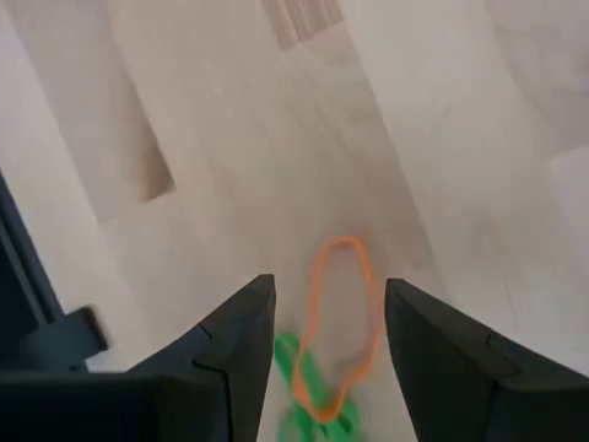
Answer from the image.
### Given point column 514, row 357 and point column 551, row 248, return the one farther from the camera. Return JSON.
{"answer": "point column 551, row 248"}

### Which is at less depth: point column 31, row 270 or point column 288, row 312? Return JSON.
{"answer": "point column 288, row 312"}

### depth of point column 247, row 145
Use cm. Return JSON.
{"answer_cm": 16.9}

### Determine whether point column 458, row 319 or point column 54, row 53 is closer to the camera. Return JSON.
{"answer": "point column 458, row 319"}

